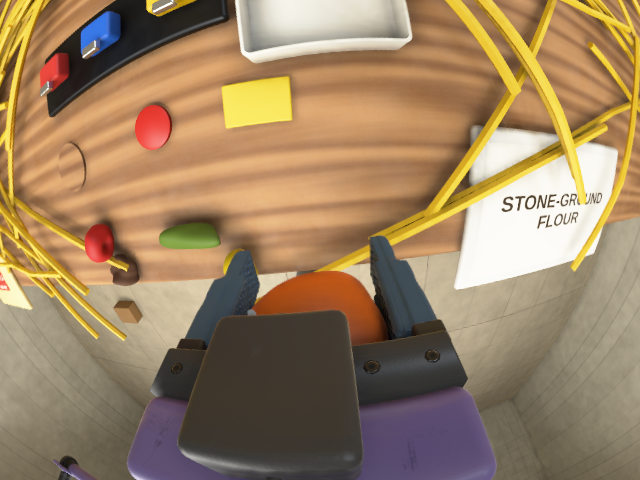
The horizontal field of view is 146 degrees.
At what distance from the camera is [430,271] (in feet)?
5.037

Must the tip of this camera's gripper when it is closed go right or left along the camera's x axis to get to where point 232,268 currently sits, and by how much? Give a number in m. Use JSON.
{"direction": "left", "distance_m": 0.044}

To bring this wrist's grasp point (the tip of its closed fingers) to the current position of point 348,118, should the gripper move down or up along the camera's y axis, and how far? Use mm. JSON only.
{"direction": "up", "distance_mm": 176}

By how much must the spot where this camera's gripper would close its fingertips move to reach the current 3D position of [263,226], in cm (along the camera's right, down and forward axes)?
(-8.1, -3.5, 22.1)

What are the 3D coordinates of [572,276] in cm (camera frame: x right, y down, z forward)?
(263.0, 38.0, 164.5)

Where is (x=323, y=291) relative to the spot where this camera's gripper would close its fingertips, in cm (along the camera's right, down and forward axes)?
(0.7, 0.5, -6.4)

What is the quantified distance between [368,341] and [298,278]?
3.7 cm

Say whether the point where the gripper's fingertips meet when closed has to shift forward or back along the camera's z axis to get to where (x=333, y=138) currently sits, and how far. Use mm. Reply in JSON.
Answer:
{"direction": "forward", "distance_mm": 161}

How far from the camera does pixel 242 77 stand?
0.903 feet

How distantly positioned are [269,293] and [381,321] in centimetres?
4.8

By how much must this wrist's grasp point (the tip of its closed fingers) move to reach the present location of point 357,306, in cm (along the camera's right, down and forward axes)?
(2.0, 1.2, -6.4)

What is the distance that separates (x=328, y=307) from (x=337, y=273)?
0.023 m

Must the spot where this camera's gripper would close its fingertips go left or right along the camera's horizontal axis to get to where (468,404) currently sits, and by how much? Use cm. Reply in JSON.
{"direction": "right", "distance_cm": 4.2}

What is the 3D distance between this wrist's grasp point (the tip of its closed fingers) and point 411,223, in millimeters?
235

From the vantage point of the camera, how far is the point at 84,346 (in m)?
2.170

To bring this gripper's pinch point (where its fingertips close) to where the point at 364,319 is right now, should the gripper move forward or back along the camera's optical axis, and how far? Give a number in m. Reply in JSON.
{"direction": "back", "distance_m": 0.066}

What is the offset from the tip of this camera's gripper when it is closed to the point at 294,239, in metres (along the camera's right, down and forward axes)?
(-0.034, -0.015, 0.232)

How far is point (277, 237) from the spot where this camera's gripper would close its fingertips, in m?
0.239

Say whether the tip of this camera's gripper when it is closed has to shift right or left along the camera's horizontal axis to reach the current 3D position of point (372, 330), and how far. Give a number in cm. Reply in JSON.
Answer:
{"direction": "right", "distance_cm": 2.5}

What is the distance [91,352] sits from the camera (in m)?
2.217
